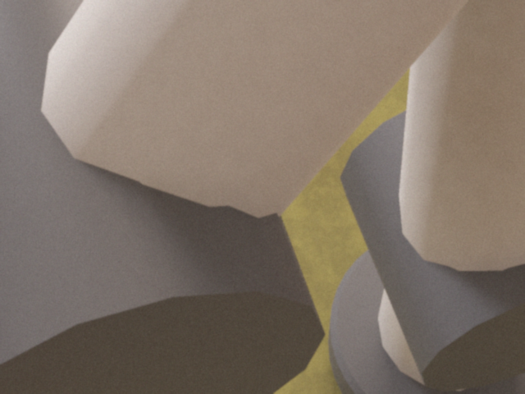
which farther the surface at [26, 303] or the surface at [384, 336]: surface at [384, 336]
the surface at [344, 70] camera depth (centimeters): 25.3
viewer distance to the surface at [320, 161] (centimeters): 28.5
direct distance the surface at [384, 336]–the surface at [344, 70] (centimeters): 37.6
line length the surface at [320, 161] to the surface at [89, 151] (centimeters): 6.4
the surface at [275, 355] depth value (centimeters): 30.2
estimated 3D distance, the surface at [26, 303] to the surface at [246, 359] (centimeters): 7.3
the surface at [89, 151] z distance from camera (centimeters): 26.7
